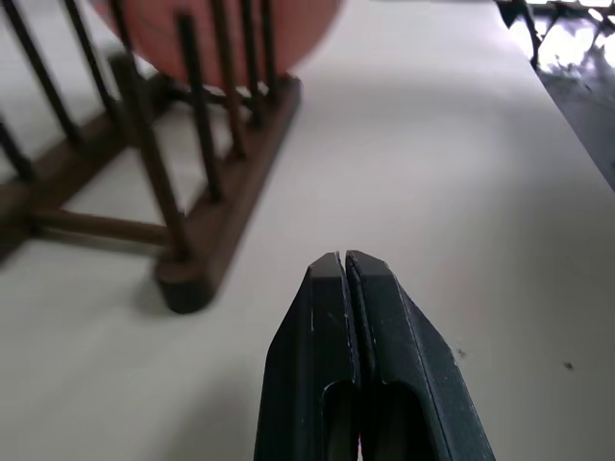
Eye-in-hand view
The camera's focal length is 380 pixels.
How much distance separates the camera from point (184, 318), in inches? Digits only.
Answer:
5.7
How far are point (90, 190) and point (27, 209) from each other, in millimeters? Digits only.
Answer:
36
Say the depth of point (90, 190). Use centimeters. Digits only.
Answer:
20.3
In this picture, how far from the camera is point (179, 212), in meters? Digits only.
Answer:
0.128
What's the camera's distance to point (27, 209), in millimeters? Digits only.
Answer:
171
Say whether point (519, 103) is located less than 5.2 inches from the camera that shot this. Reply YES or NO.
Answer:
NO.
